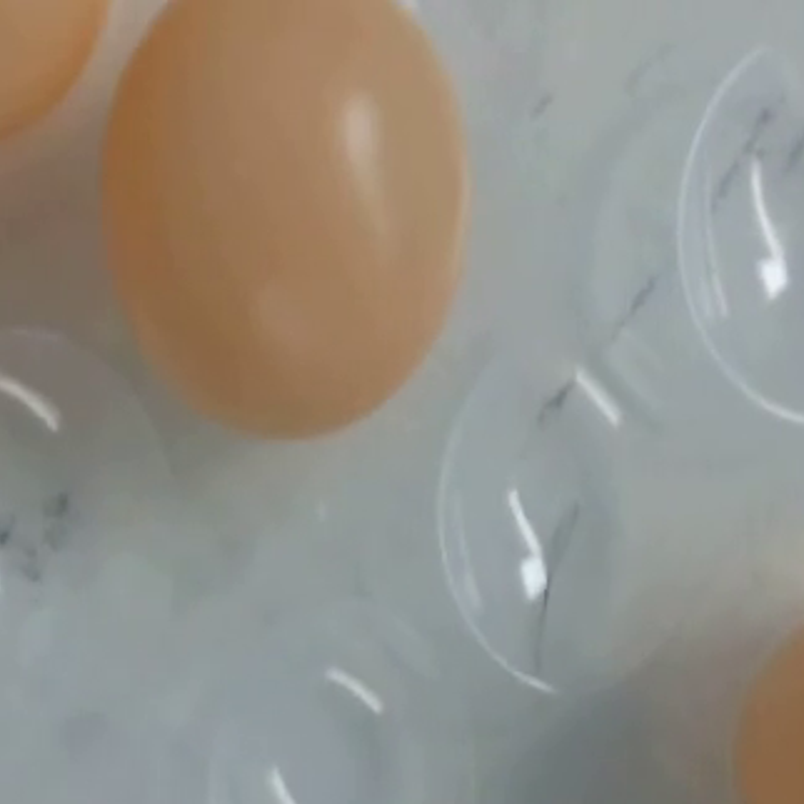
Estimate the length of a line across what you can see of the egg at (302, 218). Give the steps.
Actual span ≈ 4.0 cm
Endpoints: (106, 218), (465, 218)
Apparent span = 465 − 106 = 359 px
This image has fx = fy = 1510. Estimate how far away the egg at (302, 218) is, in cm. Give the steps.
Depth = focal length × actual span / apparent span = 1510 × 4.0 / 359 = 16.8 cm
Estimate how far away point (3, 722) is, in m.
0.206
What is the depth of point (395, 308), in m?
0.167
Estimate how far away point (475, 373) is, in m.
0.202
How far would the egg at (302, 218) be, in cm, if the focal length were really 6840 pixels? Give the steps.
Depth = focal length × actual span / apparent span = 6840 × 4.0 / 359 = 76.2 cm
